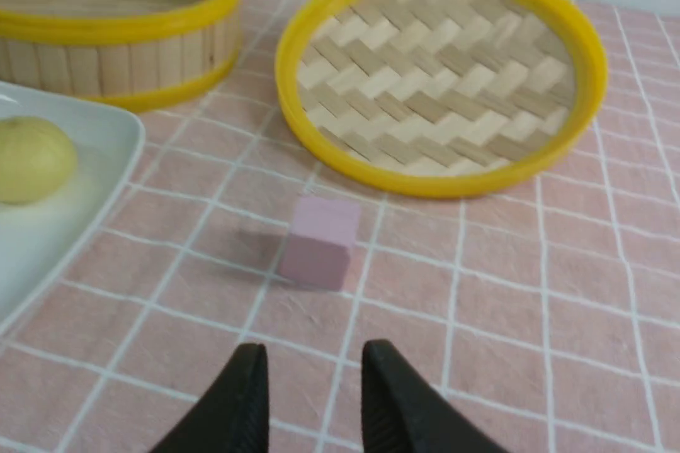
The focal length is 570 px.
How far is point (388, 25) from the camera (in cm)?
46.3
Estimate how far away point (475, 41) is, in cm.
43.4
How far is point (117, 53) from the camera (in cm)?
36.3
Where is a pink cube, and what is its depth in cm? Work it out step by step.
Location: (316, 260)
Edges: (309, 284), (330, 200)
Apparent size = √((330 - 309)² + (284 - 200)²) = 87 px
True size ≈ 4.5 cm
Distance from the camera = focal length × true size / apparent size = 570 × 4.5 / 87 = 29.5 cm
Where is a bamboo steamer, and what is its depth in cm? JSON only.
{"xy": [131, 54], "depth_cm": 36.7}
